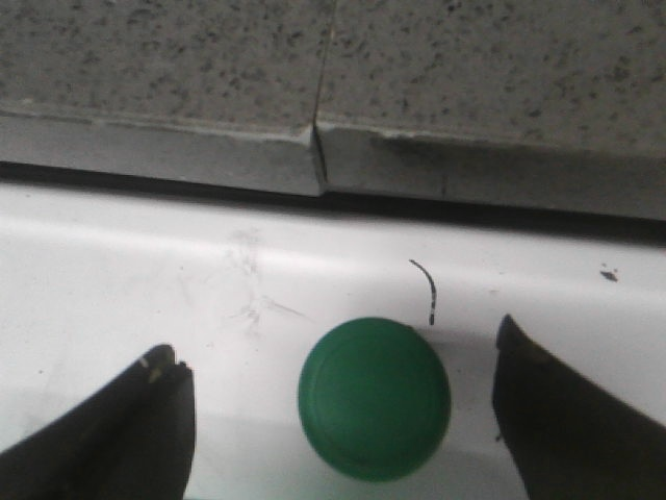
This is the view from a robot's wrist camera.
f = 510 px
[request] In the image, which vertical direction moves the gripper toward the green cap @ (376, 398)?
[reply] down
[request] Quick check: is the dark scuff left or right of the hand in the frame?
[reply] right
[request] In camera depth, does carrying the green cap @ (376, 398) to the dark scuff take it farther from the lens or closer to the lens?
[reply] farther
[request] In screen terms, is the dark scuff up or down from the green cap @ (376, 398)?
[reply] up
